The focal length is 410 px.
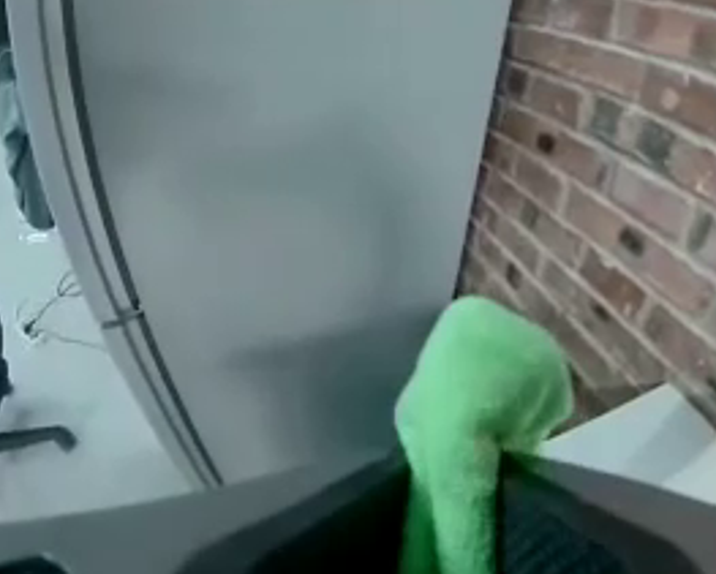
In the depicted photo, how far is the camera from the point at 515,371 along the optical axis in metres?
0.102

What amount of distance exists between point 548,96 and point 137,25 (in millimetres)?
497

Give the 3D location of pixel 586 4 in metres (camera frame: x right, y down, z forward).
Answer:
(0.261, -0.343, 0.373)

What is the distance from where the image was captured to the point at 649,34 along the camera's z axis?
30.7 centimetres

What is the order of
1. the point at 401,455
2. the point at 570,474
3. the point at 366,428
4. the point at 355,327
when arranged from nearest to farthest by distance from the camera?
the point at 570,474, the point at 401,455, the point at 355,327, the point at 366,428

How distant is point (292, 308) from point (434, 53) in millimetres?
411

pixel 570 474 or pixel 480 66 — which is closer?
pixel 570 474

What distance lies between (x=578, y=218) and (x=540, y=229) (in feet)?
0.273

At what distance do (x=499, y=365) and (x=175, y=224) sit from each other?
18.81 inches

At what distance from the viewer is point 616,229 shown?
0.415 meters

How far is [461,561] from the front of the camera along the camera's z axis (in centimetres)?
9.8

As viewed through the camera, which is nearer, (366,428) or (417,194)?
(417,194)

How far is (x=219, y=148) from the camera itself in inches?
17.84

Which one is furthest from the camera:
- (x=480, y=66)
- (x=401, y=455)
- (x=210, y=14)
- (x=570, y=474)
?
(x=480, y=66)

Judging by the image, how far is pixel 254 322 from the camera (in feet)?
2.061

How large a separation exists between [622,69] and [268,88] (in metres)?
0.397

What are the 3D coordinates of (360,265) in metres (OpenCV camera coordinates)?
(0.003, -0.032, 0.620)

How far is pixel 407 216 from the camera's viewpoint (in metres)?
0.589

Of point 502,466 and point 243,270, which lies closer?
point 502,466

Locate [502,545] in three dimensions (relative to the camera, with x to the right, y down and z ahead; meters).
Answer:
(0.034, 0.069, 0.095)

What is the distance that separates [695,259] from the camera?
0.320m

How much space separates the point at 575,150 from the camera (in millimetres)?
454

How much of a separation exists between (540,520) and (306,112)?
0.464m
